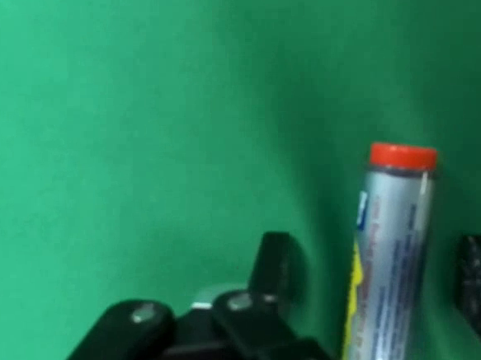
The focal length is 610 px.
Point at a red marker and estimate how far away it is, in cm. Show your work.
Pixel: (394, 231)
Edges: (352, 268), (422, 276)
Apparent size = √((422 − 352)² + (276 − 268)²) = 70 px
True size ≈ 1.8 cm
Distance = focal length × true size / apparent size = 610 × 1.8 / 70 = 15.7 cm
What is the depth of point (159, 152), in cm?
16.3
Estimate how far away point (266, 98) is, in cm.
16.1
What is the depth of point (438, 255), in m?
0.170
